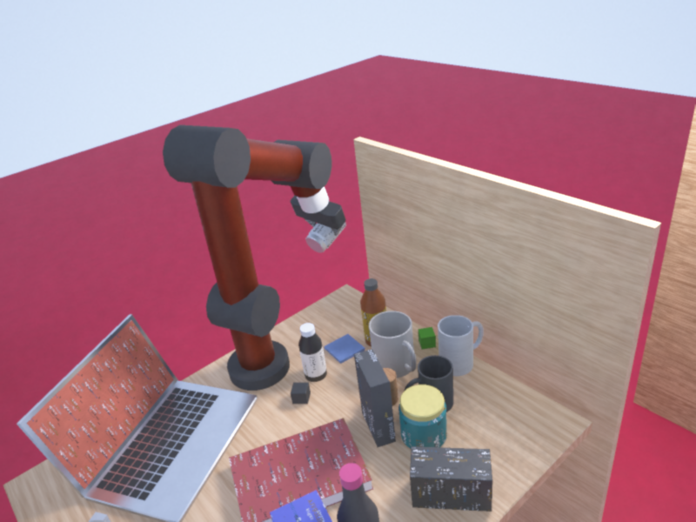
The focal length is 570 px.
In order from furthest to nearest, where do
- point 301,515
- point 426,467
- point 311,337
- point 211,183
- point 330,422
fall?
point 311,337 > point 330,422 > point 211,183 > point 426,467 > point 301,515

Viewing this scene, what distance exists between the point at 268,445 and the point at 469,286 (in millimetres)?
570

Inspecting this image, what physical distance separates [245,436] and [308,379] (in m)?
0.185

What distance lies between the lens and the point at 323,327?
1411 millimetres

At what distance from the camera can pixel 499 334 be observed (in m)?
1.310

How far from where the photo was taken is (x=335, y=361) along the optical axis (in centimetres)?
130.1

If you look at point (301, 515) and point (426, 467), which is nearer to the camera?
point (301, 515)

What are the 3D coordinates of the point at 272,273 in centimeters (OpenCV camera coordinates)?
(-39.1, 6.5, 296.9)

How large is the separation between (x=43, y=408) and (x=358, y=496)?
60.7cm

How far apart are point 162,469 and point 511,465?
0.645 metres

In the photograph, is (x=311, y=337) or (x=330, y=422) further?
(x=311, y=337)

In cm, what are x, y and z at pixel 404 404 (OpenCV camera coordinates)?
(10.3, 26.1, 103.7)

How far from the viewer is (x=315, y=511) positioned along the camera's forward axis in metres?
0.770

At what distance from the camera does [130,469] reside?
3.573ft

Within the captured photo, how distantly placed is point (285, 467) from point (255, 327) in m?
0.279

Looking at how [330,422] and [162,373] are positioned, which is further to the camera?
[162,373]

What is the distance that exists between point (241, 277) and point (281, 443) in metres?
0.328

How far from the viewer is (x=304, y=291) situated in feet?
9.167

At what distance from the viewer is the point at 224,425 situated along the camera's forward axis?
115.7cm

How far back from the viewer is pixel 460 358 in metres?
1.192

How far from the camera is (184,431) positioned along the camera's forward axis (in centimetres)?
115.6

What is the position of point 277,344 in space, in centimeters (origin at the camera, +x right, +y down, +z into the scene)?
(-16.2, 19.2, 132.2)

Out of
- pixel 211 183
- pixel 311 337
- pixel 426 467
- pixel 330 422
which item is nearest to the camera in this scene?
pixel 426 467
